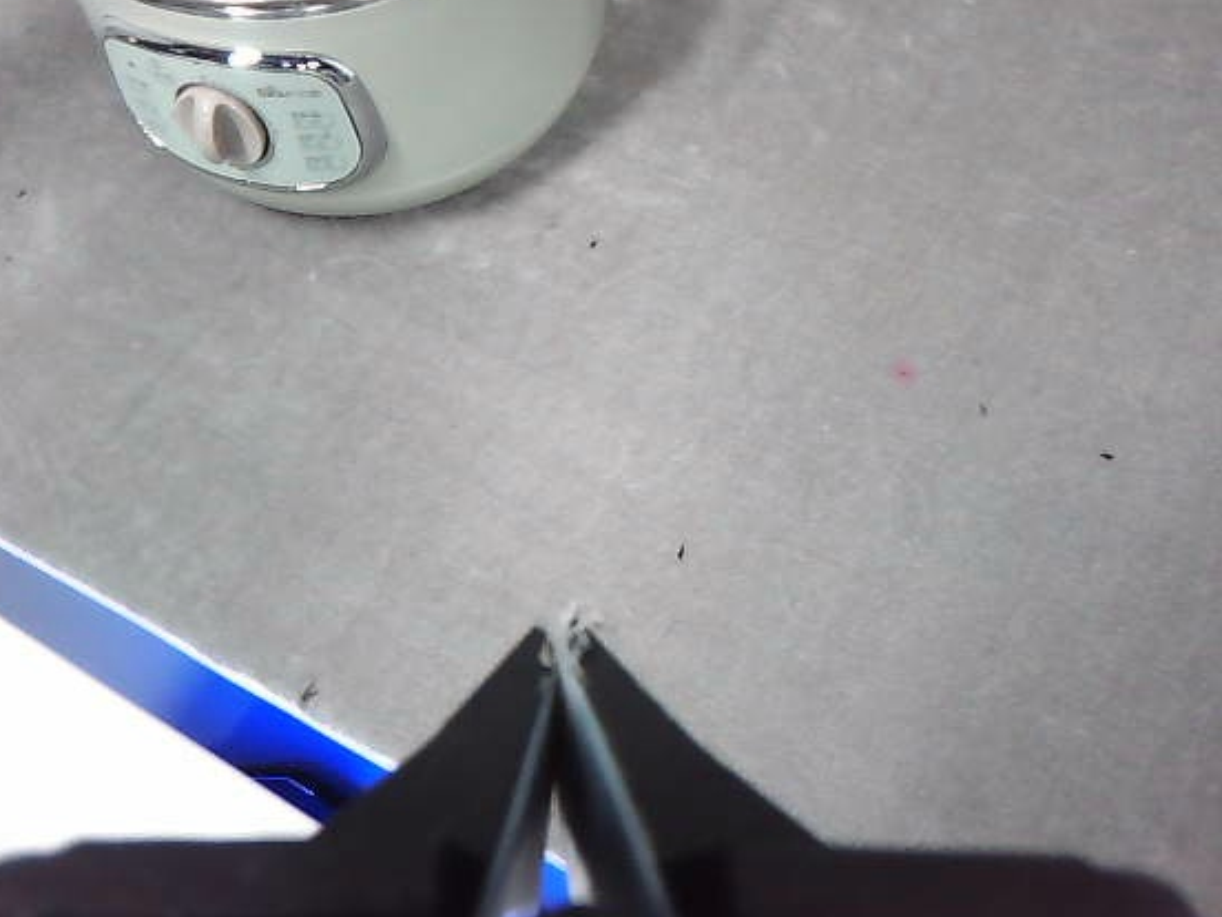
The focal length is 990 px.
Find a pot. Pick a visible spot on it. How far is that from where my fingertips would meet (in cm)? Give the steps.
Where the fingertips would meet: at (568, 650), depth ≈ 13.4 cm
Pot: at (335, 63), depth ≈ 39.0 cm
Forward = object depth - fingertip depth = 39.0 - 13.4 = 25.6 cm
Right of the fingertips ≈ -9.1 cm
Down from the fingertips ≈ -17.9 cm
Total distance = sqrt(forward^2 + right^2 + down^2) = sqrt(25.6^2 + (-9.1)^2 + (-17.9)^2) = 32.5 cm
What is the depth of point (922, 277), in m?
0.467
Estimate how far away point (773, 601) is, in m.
0.405
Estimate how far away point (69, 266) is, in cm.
49.6
